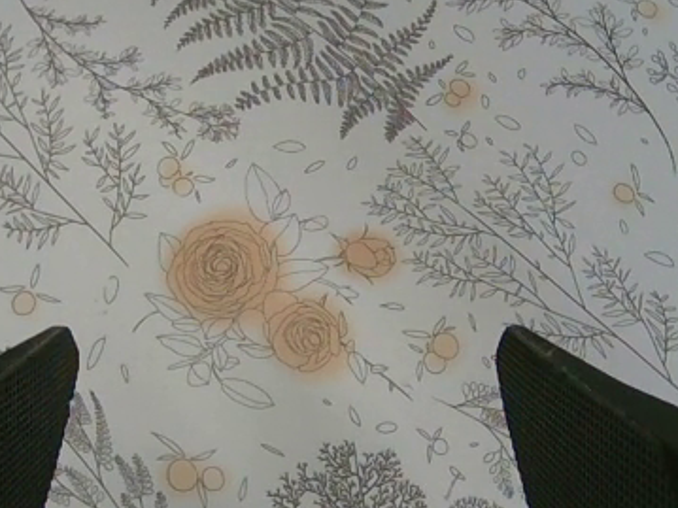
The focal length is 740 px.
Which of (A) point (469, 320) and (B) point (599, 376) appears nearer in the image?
(B) point (599, 376)

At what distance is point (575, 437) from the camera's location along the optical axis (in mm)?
112

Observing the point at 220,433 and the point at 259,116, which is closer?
the point at 220,433

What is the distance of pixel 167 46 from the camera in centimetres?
31.2

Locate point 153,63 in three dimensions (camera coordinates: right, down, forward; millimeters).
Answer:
(-79, -81, 309)

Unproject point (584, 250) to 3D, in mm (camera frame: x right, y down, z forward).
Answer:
(95, -1, 295)

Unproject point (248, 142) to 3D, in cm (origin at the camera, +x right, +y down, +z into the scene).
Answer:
(-3.7, -4.5, 30.1)

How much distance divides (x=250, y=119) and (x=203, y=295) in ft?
0.25

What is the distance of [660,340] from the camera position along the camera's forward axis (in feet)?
0.94

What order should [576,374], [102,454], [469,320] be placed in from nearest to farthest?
[576,374], [102,454], [469,320]

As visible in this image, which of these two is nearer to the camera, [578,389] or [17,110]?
[578,389]

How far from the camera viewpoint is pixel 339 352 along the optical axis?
27.7 centimetres

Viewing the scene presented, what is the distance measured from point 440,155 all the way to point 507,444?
115 millimetres

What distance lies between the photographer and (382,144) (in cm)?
30.4

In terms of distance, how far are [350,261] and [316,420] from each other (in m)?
0.06

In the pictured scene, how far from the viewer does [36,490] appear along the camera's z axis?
0.12 meters

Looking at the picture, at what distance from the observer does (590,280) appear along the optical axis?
0.29 metres

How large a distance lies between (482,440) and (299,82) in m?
0.16

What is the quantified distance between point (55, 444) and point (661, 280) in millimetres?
239

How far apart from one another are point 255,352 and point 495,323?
0.298 ft

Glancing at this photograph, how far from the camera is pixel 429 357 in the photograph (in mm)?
278

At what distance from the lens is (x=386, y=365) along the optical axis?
0.908 ft

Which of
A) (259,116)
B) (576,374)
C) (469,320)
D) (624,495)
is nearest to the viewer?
(624,495)
